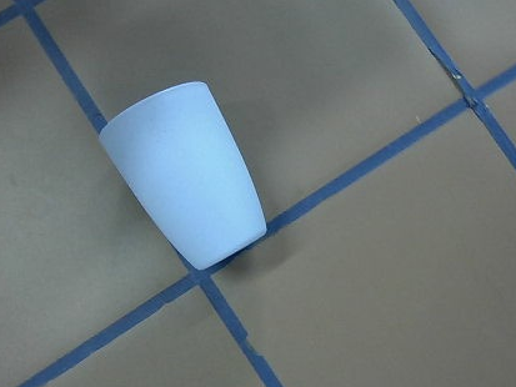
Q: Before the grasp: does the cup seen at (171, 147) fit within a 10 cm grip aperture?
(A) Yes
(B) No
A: (A)
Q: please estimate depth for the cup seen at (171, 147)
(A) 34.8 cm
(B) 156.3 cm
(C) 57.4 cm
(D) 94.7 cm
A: (A)
